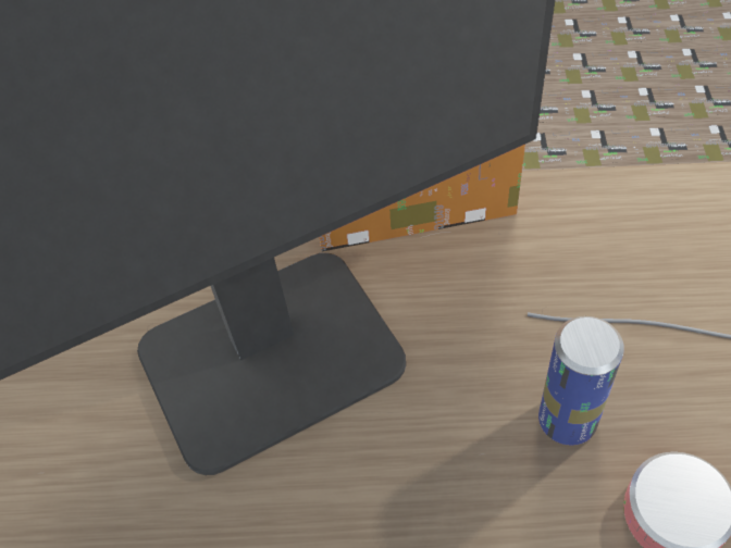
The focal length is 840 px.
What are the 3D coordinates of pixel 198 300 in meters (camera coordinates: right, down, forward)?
(-0.167, 0.027, 0.850)

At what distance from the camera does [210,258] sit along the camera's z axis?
0.654 metres

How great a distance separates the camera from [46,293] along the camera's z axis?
0.597 metres

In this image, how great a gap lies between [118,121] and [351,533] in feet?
1.256

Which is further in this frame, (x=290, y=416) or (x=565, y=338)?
(x=290, y=416)

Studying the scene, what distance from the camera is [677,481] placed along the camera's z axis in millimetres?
668

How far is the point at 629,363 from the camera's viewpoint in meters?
0.773

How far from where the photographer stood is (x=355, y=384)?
0.770m

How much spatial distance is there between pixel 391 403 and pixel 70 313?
0.292 m

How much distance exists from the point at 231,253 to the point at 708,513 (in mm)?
429

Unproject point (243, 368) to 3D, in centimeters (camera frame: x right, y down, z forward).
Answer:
(-11.4, 8.8, 78.8)

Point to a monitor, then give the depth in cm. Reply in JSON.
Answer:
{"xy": [197, 186], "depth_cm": 59.3}

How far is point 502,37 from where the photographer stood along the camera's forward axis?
2.078 feet

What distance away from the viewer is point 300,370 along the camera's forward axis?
0.782 m

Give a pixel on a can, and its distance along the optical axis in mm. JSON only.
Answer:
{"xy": [680, 503], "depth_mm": 656}

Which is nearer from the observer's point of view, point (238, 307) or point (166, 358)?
point (238, 307)

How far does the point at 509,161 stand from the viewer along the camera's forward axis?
81.9cm

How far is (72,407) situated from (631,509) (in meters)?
0.504
